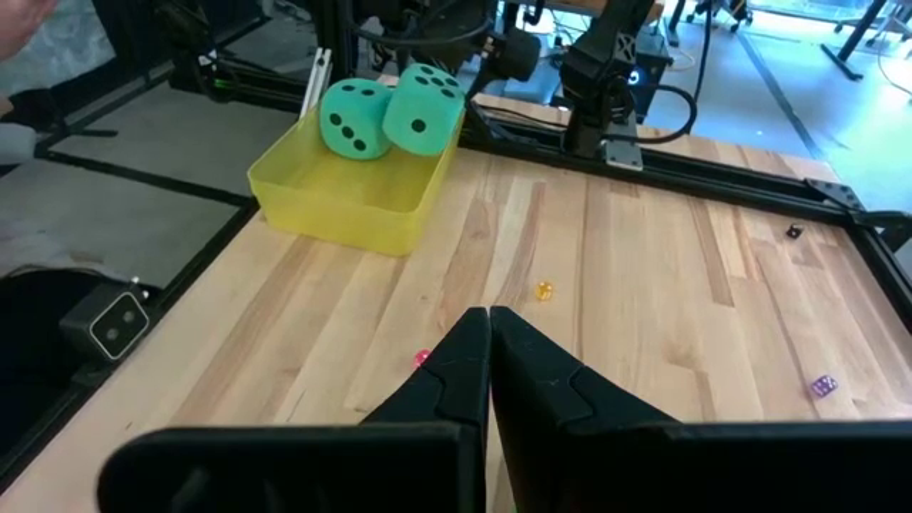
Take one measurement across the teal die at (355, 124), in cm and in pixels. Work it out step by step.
Physical size ≈ 10.2 cm
Opposite edges: (355, 79), (355, 158)
Size in pixels = 158 - 79 = 79 px
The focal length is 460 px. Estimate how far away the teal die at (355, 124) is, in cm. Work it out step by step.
Distance from the camera = focal length × physical size / size in pixels = 460 × 10.2 / 79 = 59.4 cm
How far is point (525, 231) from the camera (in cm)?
55.4
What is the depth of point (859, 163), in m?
2.454
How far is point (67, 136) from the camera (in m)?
2.170
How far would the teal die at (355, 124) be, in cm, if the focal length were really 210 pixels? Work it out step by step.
Distance from the camera = focal length × physical size / size in pixels = 210 × 10.2 / 79 = 27.1 cm
